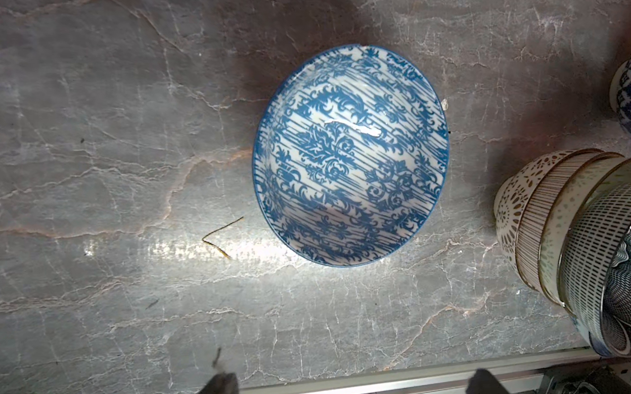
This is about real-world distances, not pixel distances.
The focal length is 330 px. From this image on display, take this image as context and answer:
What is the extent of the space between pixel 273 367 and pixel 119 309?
0.12 metres

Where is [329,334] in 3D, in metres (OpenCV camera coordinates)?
(0.013, 0.109, 0.281)

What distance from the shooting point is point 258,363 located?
0.887 feet

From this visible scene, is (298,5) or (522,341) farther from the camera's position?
(522,341)

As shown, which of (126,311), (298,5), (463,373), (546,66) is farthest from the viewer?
(463,373)

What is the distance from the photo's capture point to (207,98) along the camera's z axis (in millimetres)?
210

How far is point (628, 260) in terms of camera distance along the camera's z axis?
9.17 inches

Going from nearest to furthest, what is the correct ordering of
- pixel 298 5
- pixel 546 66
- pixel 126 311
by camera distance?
pixel 298 5, pixel 126 311, pixel 546 66

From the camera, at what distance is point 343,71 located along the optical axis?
19.2cm

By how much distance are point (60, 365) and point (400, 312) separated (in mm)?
248

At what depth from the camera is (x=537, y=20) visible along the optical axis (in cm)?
25.4

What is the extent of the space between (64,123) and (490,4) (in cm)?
28.8

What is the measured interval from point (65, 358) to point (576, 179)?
1.151ft

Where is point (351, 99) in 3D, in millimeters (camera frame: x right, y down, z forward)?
(24, -60, 216)

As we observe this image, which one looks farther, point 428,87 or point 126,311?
point 126,311

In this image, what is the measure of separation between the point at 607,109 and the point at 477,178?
16.0 cm

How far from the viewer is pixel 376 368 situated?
1.006ft

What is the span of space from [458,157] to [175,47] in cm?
21.6

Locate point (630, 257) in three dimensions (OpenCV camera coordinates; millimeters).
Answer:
(244, 44, 232)

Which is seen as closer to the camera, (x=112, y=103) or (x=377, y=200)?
(x=112, y=103)

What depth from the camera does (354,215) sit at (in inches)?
9.08

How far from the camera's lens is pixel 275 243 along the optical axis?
24.6 centimetres

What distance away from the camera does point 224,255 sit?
239 mm
